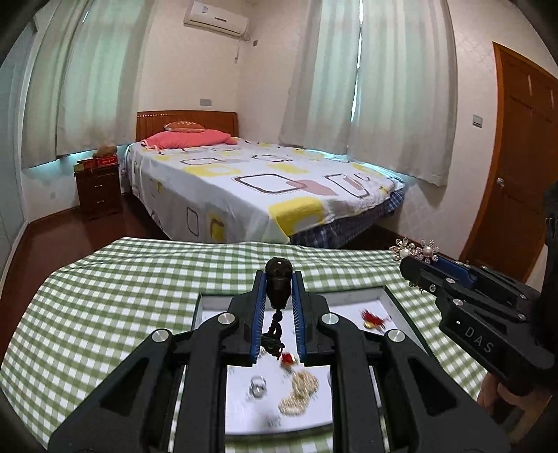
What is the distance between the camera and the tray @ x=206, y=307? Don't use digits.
thirty-one centimetres
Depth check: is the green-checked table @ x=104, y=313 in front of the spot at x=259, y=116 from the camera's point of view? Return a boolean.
true
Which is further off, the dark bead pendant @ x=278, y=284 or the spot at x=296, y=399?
the spot at x=296, y=399
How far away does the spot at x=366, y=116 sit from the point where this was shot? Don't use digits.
one hundred fifty centimetres
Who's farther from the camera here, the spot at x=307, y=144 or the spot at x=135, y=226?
the spot at x=307, y=144
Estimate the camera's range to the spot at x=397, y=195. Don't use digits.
one hundred thirty-nine centimetres
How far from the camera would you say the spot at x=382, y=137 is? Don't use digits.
one hundred forty-six centimetres
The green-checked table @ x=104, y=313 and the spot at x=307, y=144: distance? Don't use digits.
two hundred centimetres
